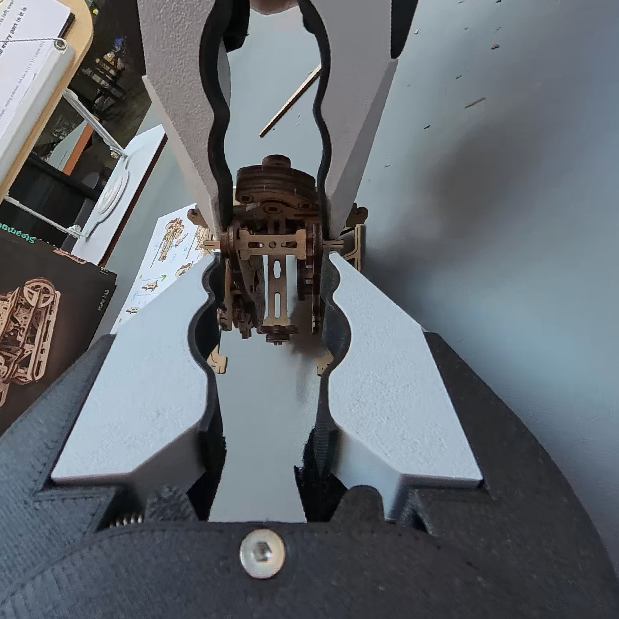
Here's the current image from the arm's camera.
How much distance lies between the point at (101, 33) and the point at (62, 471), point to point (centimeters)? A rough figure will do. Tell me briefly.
Somewhere around 548 cm.

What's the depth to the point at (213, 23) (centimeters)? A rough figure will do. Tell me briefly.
About 11 cm.

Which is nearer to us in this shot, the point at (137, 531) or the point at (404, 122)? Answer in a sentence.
The point at (137, 531) is in front.

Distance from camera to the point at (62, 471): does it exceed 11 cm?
No

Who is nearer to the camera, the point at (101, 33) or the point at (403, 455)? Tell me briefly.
Closer: the point at (403, 455)

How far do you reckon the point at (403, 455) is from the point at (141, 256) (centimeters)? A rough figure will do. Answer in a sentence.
My estimate is 36 cm.

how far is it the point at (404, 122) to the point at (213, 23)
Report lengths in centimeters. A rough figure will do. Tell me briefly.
Best guess: 12 cm.

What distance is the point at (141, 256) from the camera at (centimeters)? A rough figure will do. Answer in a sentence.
The depth is 37 cm.

